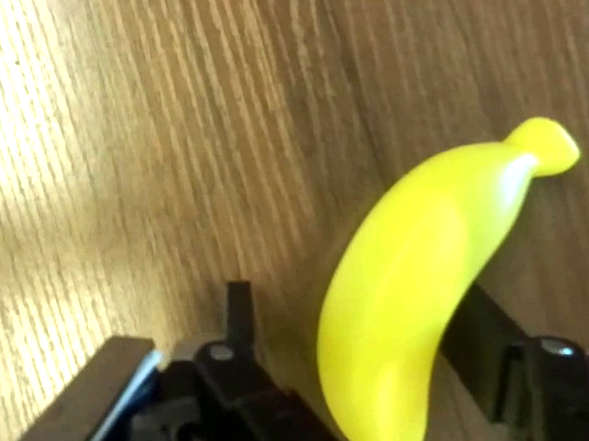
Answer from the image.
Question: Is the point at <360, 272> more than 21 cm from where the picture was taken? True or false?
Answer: false

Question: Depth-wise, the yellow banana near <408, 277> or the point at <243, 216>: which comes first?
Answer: Of the yellow banana near <408, 277> and the point at <243, 216>, the camera is closer to the yellow banana near <408, 277>.

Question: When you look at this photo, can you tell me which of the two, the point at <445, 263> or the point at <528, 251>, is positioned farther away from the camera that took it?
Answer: When the point at <445, 263> and the point at <528, 251> are compared by camera distance, the farther is the point at <528, 251>.

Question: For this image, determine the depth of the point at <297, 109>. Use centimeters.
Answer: From the lens, the point at <297, 109> is about 18.0 cm away.

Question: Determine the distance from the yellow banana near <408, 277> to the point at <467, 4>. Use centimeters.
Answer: The estimated distance from the point at <467, 4> to the yellow banana near <408, 277> is 8.4 cm.

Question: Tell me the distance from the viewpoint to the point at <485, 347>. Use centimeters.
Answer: The estimated depth of the point at <485, 347> from the camera is 13.9 cm.

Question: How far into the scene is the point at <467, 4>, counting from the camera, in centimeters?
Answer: The point at <467, 4> is at a depth of 18.1 cm.

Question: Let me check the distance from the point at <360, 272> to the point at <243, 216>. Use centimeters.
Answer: The real-world distance between the point at <360, 272> and the point at <243, 216> is approximately 4.1 cm.

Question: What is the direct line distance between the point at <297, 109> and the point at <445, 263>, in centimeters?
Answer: The Euclidean distance from the point at <297, 109> to the point at <445, 263> measures 6.3 cm.

